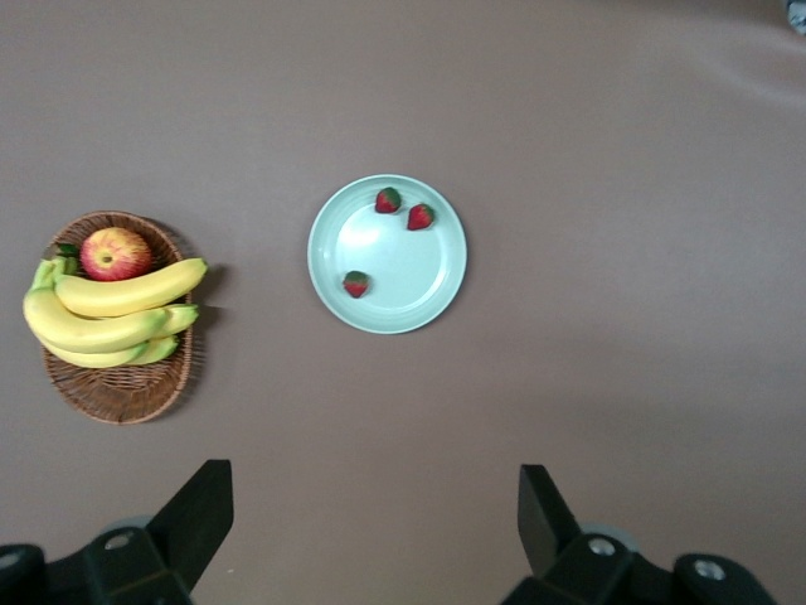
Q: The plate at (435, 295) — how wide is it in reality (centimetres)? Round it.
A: 20 cm
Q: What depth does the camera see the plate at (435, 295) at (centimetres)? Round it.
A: 62 cm
